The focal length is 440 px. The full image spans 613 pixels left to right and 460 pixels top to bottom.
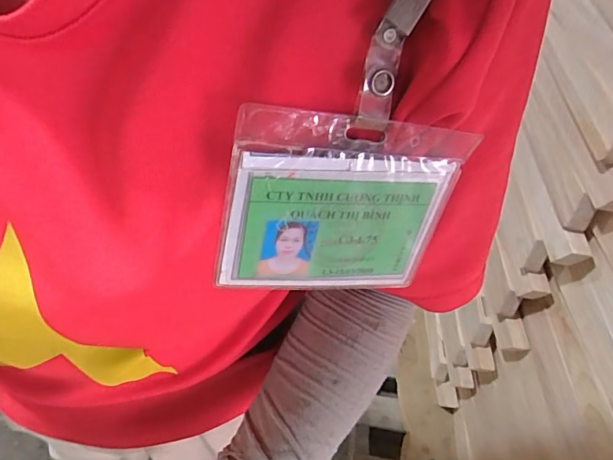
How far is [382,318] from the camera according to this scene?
12.00 inches

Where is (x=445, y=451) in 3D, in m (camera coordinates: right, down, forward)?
(0.326, 0.523, 1.056)

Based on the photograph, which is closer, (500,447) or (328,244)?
(328,244)

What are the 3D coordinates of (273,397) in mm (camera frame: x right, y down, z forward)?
(-23, 113, 293)

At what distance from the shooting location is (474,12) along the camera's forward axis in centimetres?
14.5

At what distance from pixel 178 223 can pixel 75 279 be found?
0.166ft

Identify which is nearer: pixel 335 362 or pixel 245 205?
pixel 245 205

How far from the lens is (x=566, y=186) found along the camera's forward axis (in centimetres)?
70.6

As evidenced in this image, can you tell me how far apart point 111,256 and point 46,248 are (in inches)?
1.05

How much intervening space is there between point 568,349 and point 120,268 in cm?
76.8

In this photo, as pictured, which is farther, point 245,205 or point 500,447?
point 500,447

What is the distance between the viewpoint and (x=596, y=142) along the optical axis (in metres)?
0.641

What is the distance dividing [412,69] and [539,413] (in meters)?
0.807

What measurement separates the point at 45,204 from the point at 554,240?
0.747 m

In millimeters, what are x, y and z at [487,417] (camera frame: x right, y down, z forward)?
(382, 400, 959)

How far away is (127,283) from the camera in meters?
0.177

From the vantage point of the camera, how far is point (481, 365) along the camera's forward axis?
932 millimetres

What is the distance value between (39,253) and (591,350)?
0.761 metres

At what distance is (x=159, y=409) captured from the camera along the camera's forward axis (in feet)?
1.029

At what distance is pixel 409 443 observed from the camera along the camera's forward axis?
1.069 meters

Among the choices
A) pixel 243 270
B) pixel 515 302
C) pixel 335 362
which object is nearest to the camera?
pixel 243 270

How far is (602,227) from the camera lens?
689 millimetres

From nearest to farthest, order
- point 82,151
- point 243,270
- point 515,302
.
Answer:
1. point 82,151
2. point 243,270
3. point 515,302
